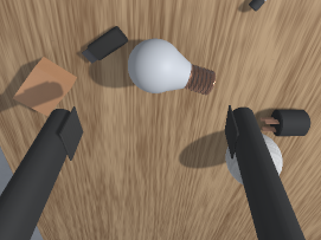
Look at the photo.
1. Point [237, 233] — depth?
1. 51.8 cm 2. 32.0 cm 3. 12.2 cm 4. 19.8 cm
1
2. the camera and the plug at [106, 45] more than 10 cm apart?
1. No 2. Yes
2
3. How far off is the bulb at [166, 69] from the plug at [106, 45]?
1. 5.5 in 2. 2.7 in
2
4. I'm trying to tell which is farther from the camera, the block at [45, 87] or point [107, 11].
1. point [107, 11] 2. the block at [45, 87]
2
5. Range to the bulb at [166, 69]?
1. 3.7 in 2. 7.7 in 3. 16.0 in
2
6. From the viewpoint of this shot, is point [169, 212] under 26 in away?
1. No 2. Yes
2
